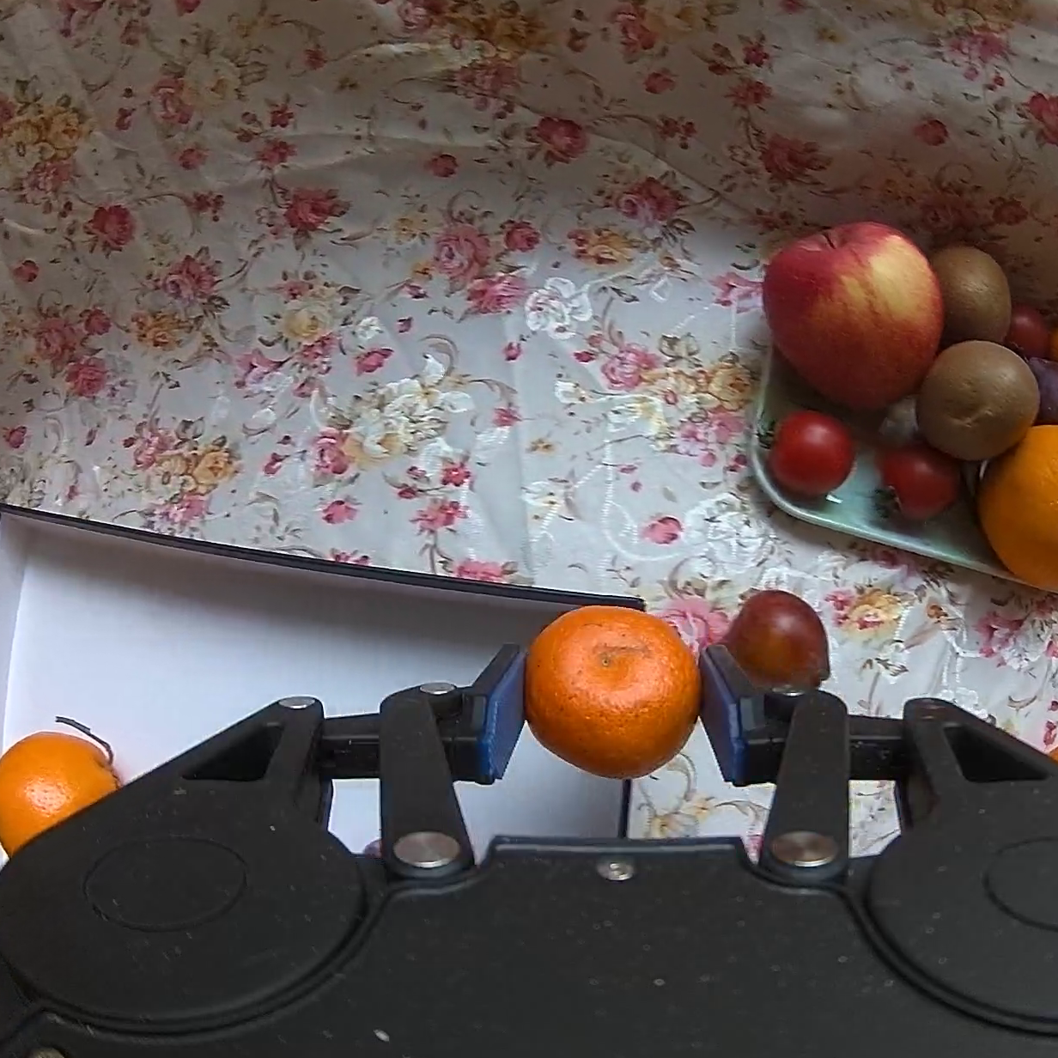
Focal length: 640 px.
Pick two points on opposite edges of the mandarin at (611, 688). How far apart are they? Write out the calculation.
Actual size ≈ 3.7 cm
Opposite edges: (599, 776), (623, 608)
Size in pixels = √((623 - 599)² + (776 - 608)²) = 170 px
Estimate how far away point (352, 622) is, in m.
0.23
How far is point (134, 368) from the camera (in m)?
0.26
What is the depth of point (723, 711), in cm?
11.0
